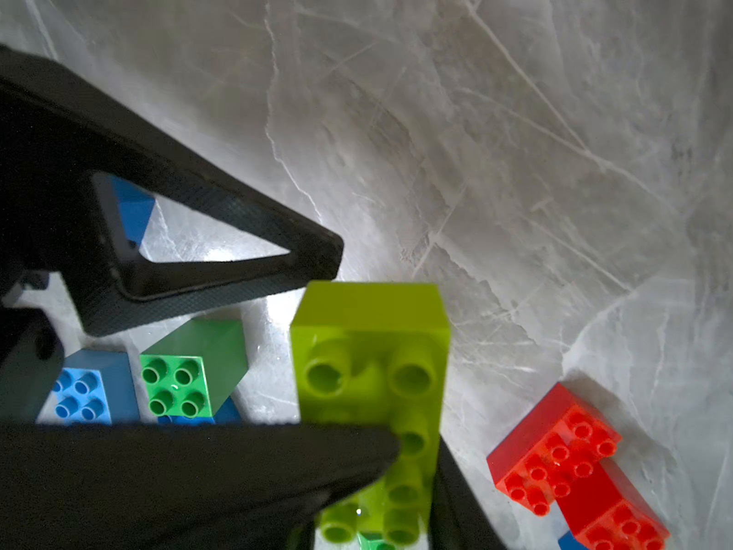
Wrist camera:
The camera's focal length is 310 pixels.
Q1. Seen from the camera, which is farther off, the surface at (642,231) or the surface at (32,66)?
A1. The surface at (642,231).

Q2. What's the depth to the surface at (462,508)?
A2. About 0.066 m.

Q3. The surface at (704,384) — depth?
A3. About 0.167 m.

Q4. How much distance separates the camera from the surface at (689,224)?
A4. About 0.146 m.

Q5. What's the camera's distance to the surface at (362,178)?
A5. About 0.154 m.

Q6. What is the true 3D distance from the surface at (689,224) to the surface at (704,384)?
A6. About 0.086 m.

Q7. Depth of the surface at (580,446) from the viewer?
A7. About 0.161 m.

